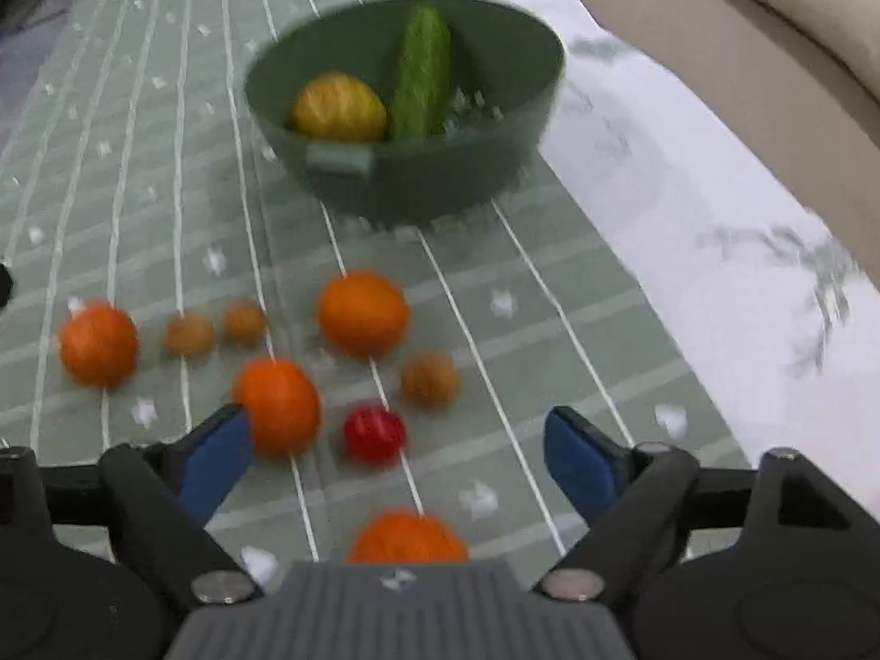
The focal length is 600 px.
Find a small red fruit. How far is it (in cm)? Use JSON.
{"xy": [375, 434], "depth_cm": 24.6}
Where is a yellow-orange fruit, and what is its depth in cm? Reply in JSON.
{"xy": [339, 107], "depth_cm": 35.4}
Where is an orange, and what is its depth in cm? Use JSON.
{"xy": [406, 537], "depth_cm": 19.9}
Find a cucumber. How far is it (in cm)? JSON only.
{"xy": [422, 72], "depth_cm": 37.4}
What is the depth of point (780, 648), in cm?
4.0
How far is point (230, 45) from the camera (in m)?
0.562
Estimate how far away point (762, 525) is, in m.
0.061
